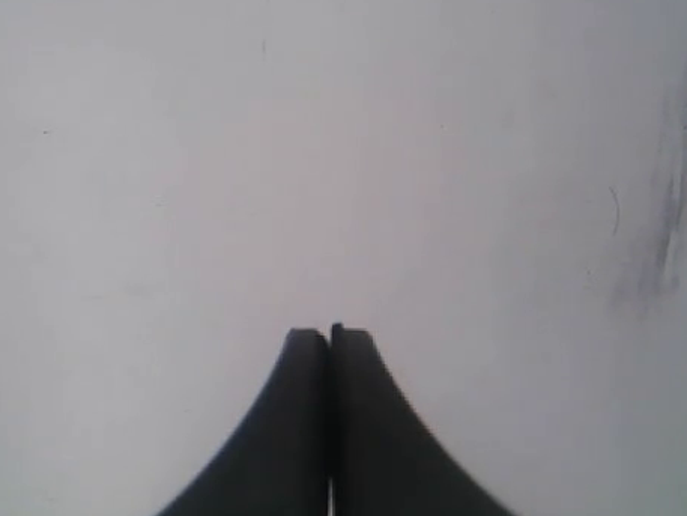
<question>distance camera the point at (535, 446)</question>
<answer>Roughly 29.4 cm from the viewpoint.</answer>
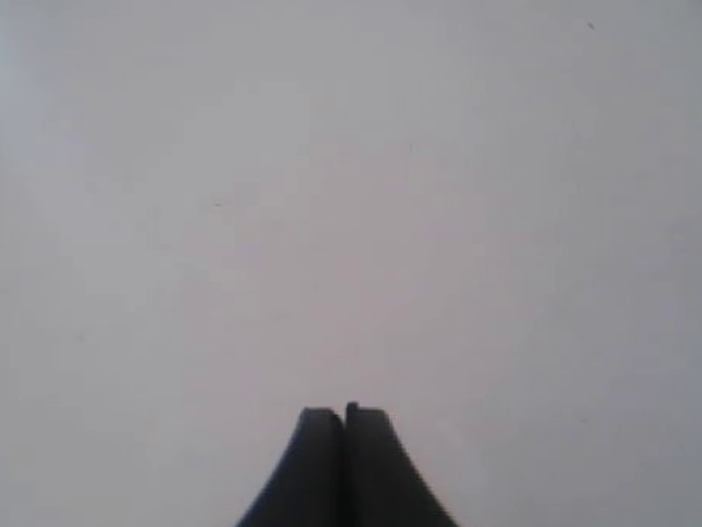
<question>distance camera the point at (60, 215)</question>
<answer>Roughly 32.5 cm from the viewpoint.</answer>
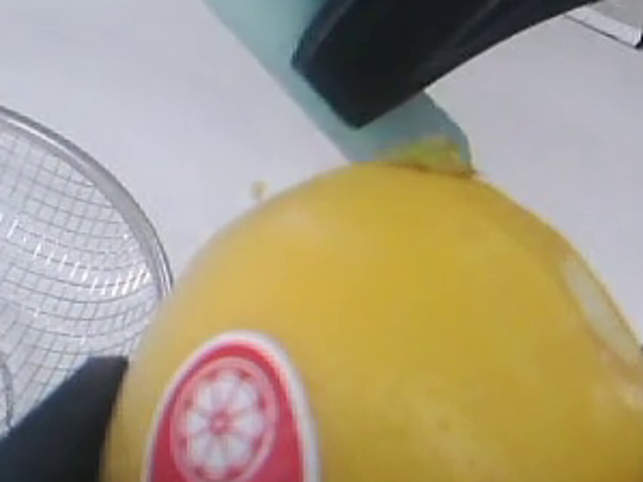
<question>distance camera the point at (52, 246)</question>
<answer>Roughly 38.3 cm from the viewpoint.</answer>
